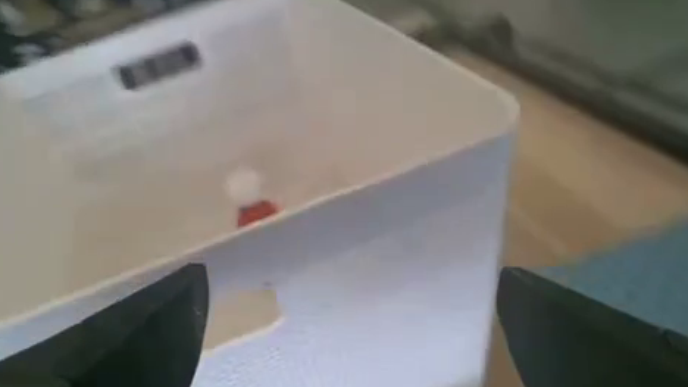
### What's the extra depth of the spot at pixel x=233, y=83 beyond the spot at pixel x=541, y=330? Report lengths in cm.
40.2 cm.

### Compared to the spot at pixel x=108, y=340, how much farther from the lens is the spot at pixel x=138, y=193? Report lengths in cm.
43.6 cm.

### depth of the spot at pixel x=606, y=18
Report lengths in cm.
250.8 cm.

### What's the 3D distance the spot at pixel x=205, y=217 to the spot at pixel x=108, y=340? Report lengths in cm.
44.1 cm.

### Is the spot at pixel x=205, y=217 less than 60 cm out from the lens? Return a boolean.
True

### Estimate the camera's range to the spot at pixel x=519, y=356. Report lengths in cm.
9.7 cm.

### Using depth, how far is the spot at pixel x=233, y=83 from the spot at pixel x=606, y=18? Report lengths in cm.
257.9 cm.

